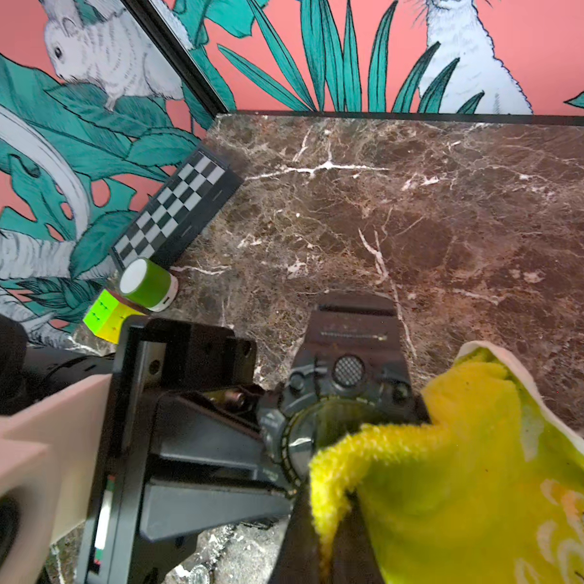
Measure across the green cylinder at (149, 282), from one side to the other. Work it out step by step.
Real size ≈ 6.3 cm
Opposite edges: (136, 305), (159, 266)
Size in pixels = √((159 − 136)² + (305 − 266)²) = 45 px
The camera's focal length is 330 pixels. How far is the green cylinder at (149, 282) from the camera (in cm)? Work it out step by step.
Depth = focal length × real size ÷ size in pixels = 330 × 6.3 ÷ 45 = 46.2 cm
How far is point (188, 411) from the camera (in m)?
0.122
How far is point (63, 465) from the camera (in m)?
0.104
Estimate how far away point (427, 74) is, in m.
0.419
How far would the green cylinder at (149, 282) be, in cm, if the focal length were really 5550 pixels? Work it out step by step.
Depth = focal length × real size ÷ size in pixels = 5550 × 6.3 ÷ 45 = 777.0 cm
